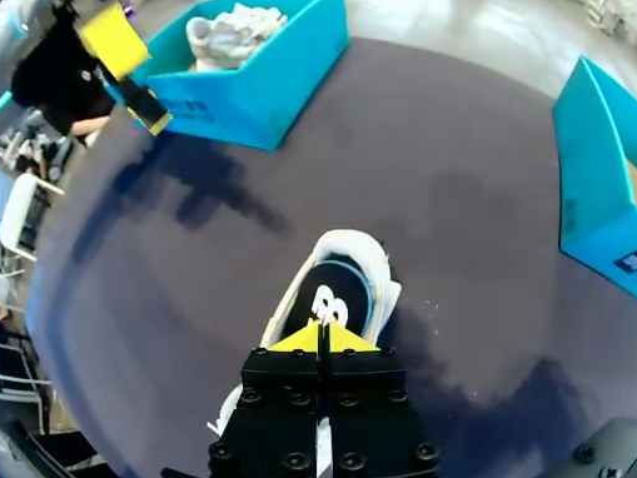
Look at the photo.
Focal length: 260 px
From where the camera stands, is pixel (228, 342) or pixel (244, 163) closer?
[1] pixel (228, 342) [2] pixel (244, 163)
-> 1
Depth reading at pixel (321, 245)?
[1] 0.178 m [2] 0.062 m [3] 0.105 m [4] 0.037 m
-> 1
Depth to pixel (348, 280), please.
[1] 0.352 m [2] 0.086 m [3] 0.174 m [4] 0.711 m
-> 3
Let me know the depth of pixel (540, 130).
[1] 0.287 m [2] 0.149 m [3] 0.040 m [4] 0.077 m
-> 1
What's the depth of pixel (334, 367) in this frame?
[1] 0.045 m [2] 0.026 m [3] 0.076 m
-> 3
How far back from the lens is pixel (374, 40)?
[1] 0.187 m [2] 0.405 m
-> 2
